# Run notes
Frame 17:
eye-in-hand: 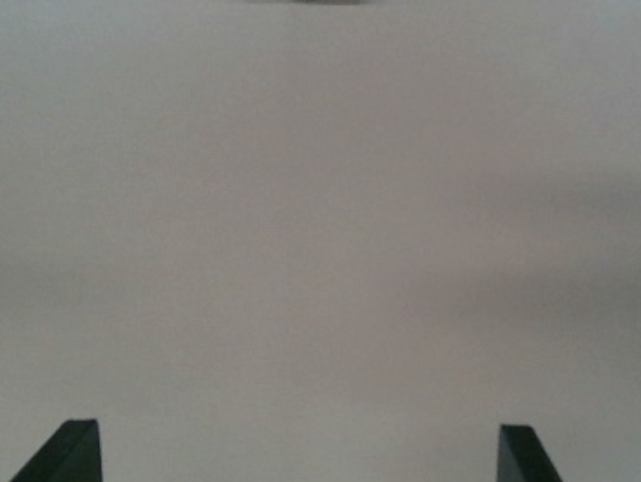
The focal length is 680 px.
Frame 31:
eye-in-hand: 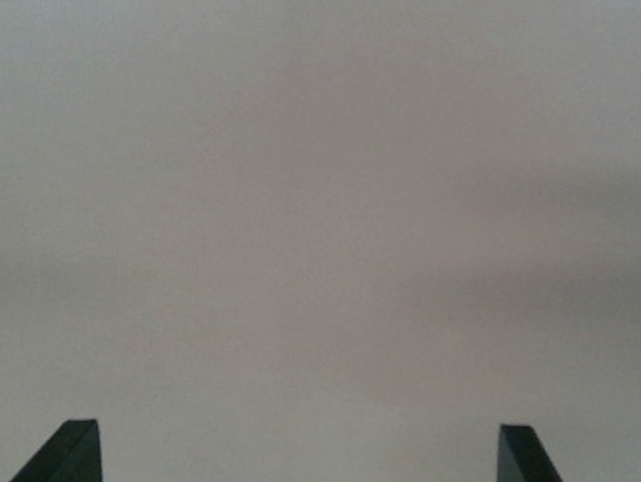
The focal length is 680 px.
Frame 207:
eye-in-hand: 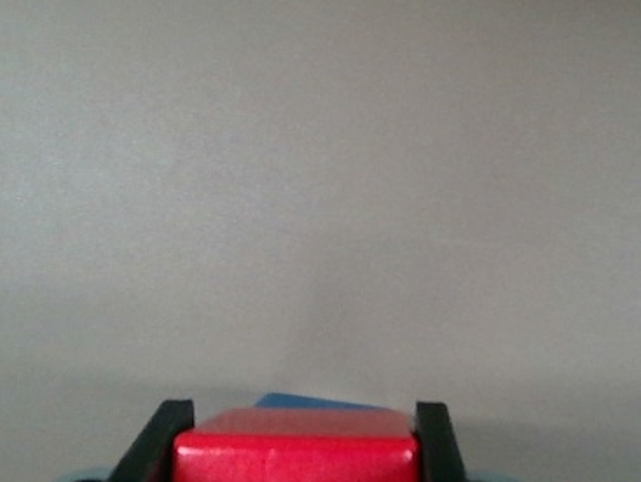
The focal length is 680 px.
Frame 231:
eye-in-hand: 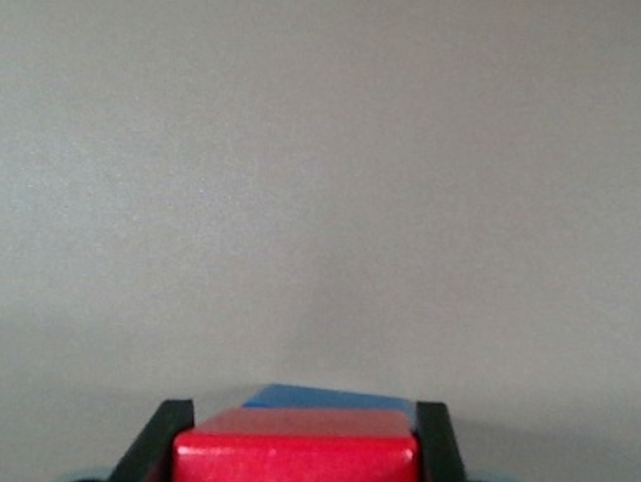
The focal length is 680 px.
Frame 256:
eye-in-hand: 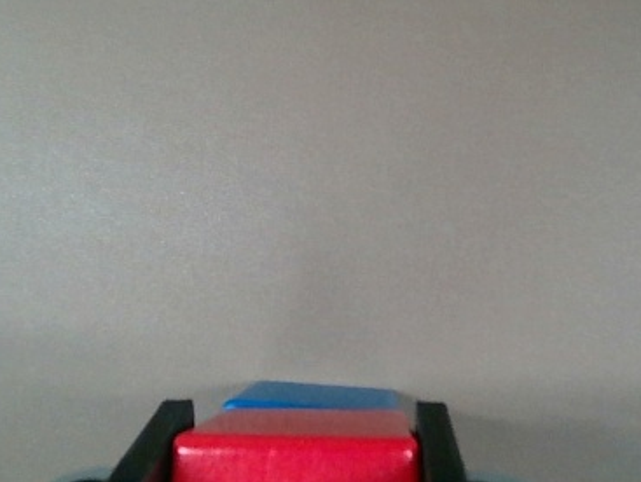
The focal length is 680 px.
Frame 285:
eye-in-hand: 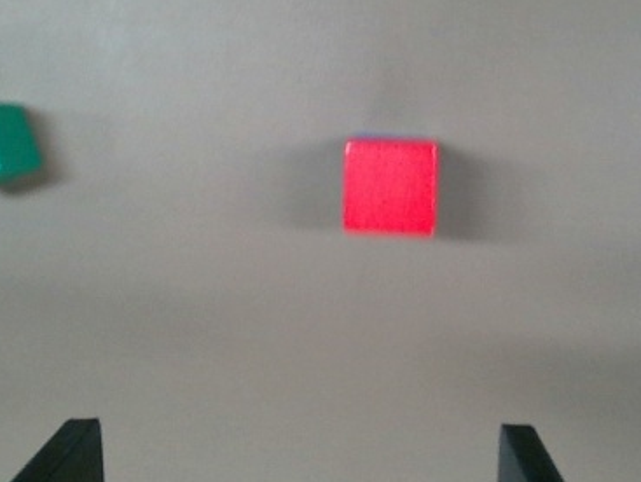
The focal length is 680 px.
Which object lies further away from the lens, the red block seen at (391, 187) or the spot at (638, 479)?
the spot at (638, 479)
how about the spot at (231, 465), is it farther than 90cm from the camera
no
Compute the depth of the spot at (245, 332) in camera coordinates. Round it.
approx. 49cm
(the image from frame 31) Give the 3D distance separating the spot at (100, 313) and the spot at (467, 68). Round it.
approx. 37cm
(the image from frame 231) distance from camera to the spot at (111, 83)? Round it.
approx. 25cm
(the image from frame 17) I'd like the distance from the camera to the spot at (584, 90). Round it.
approx. 51cm
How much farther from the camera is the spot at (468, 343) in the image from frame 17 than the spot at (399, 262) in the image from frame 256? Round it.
35cm
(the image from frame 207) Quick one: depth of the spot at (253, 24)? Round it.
approx. 27cm
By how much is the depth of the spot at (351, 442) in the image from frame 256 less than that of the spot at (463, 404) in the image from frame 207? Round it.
11cm
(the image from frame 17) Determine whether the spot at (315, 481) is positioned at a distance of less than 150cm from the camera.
yes
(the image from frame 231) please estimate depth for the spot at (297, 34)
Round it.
approx. 24cm
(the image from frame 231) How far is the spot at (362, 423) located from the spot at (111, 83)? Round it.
approx. 16cm
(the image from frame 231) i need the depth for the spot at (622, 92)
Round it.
approx. 23cm
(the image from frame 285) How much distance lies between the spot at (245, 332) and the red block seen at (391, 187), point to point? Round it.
approx. 17cm
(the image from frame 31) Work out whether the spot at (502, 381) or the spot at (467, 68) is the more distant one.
the spot at (502, 381)
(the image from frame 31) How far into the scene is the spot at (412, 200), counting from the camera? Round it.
approx. 55cm
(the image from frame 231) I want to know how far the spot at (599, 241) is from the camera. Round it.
approx. 23cm
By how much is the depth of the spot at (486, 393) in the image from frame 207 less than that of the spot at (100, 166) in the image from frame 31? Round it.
31cm
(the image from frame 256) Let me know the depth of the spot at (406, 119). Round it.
approx. 24cm
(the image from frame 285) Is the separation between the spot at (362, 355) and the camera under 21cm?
no
